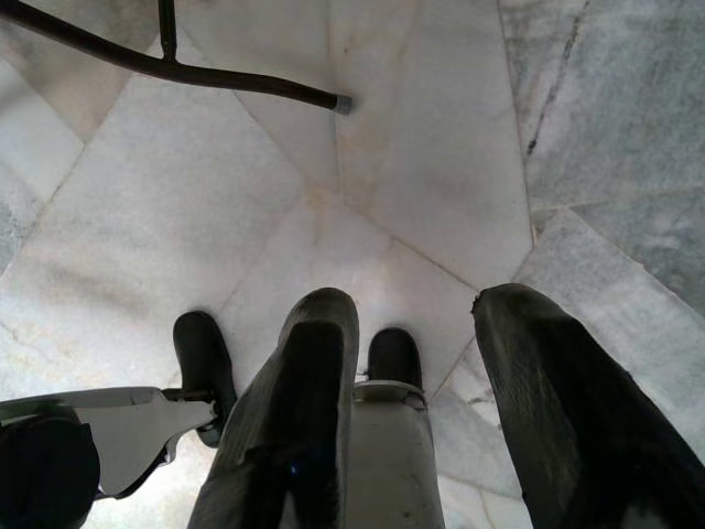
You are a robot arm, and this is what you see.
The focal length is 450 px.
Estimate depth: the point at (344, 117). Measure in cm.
It's roughly 64.4 cm from the lens.
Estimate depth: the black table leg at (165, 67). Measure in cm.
It's roughly 50.9 cm from the lens.
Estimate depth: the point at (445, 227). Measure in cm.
It's roughly 62.8 cm from the lens.
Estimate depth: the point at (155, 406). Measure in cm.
It's roughly 45.7 cm from the lens.
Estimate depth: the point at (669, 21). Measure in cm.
It's roughly 61.0 cm from the lens.
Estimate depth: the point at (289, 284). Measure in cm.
It's roughly 64.9 cm from the lens.
